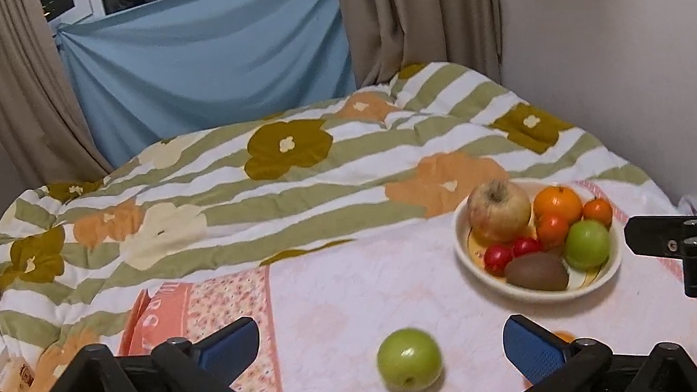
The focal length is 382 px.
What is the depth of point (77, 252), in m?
0.782
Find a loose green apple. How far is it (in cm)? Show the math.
Location: (409, 360)
Opposite edges: (377, 369), (442, 355)
Apparent size = √((442 − 377)² + (369 − 355)²) = 66 px
Physical size ≈ 5.3 cm
Distance = focal length × physical size ÷ apparent size = 382 × 5.3 ÷ 66 = 30.7 cm
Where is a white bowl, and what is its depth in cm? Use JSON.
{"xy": [602, 277], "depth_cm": 33.4}
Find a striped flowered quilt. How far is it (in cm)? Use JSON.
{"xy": [284, 164], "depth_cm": 97.5}
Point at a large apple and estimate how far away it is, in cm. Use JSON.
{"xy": [499, 203], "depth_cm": 39.4}
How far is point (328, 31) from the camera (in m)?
1.392
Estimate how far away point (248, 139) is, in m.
1.071
